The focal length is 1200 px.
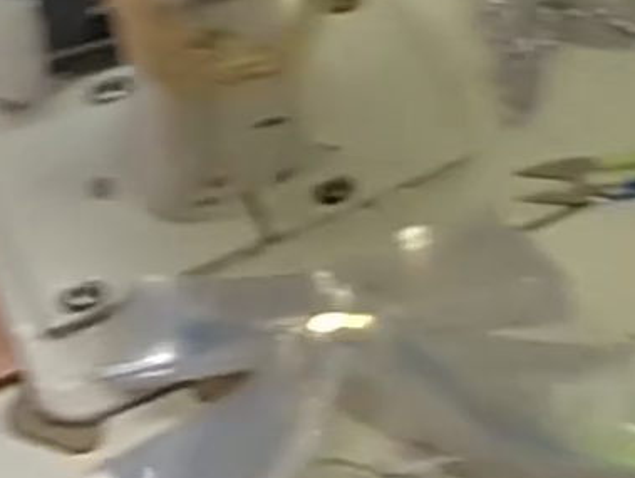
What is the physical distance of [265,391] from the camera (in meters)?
0.462

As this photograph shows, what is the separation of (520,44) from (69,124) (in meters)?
0.204

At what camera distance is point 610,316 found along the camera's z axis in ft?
1.619

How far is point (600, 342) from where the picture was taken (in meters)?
0.485

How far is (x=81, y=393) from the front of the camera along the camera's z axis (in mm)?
489

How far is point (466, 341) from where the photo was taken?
489 mm

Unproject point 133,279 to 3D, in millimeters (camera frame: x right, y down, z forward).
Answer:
(-75, 17, 500)

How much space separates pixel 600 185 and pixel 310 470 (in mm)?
179

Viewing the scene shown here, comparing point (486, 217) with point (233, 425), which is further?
point (486, 217)

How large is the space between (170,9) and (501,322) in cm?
19.5

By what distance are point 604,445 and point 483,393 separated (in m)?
0.052

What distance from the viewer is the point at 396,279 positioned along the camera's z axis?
19.79 inches

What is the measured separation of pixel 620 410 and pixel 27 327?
0.787ft

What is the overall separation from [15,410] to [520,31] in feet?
0.891

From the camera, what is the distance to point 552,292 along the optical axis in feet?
1.635

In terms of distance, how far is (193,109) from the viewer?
0.436 meters

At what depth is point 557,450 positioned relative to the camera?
46.2 centimetres

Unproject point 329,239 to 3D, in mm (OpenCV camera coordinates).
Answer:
(5, 0, 511)

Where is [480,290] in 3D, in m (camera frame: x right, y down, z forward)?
(0.068, 0.022, 0.499)
